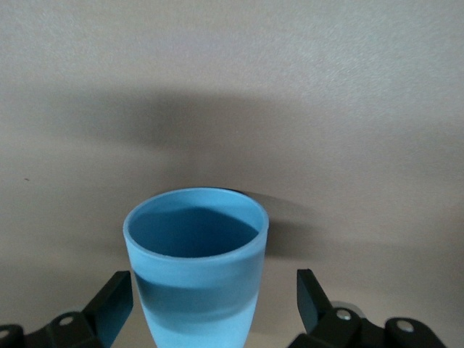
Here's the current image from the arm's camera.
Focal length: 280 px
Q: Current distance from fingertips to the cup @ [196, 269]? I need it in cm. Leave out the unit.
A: 3.9
